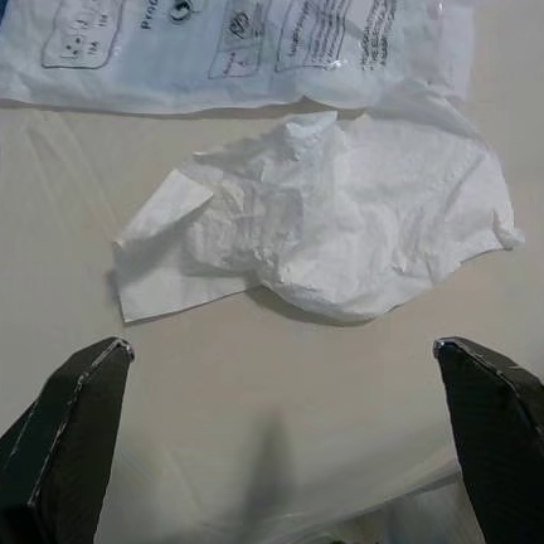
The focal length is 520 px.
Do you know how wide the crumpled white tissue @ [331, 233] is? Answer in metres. ~0.077 metres
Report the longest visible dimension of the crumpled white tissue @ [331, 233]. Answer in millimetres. ~150 millimetres
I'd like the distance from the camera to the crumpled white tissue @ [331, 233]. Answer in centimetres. ~20.9 centimetres
